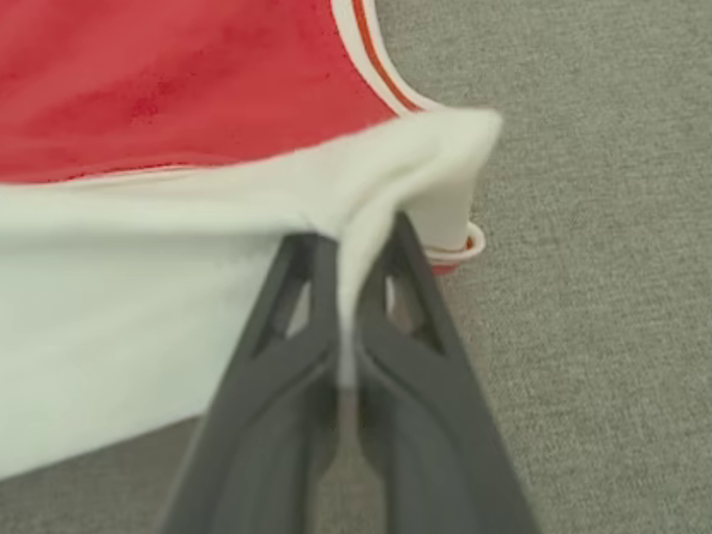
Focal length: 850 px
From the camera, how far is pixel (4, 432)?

about 14.3 centimetres

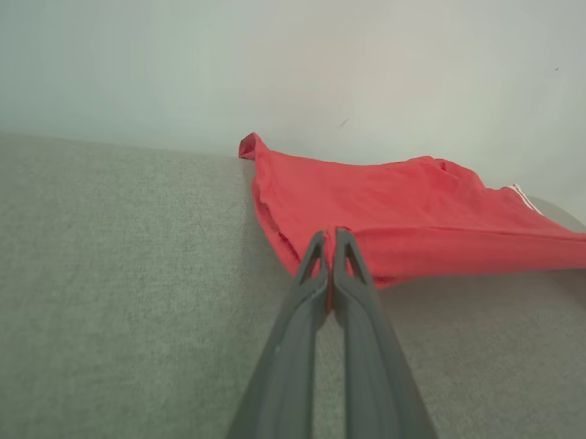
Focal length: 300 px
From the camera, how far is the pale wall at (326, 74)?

about 40.8 centimetres

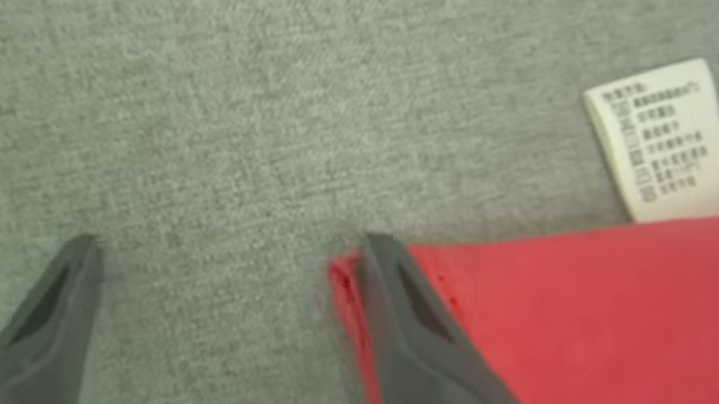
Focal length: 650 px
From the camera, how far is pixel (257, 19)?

about 10.8 centimetres

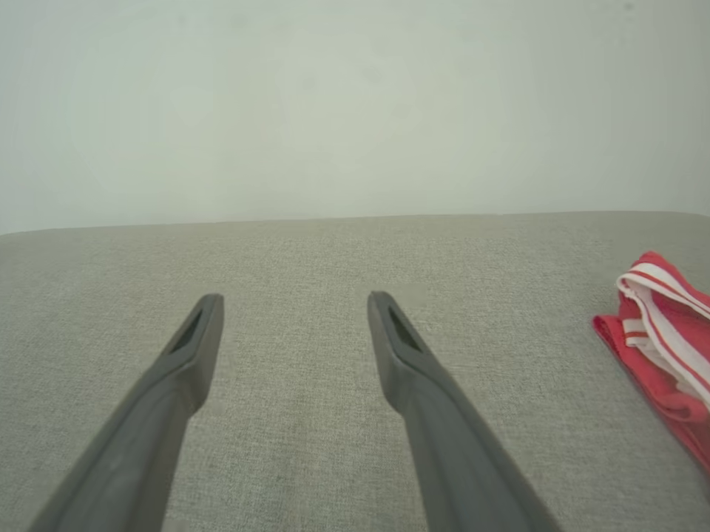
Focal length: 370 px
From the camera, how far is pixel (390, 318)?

about 9.6 centimetres

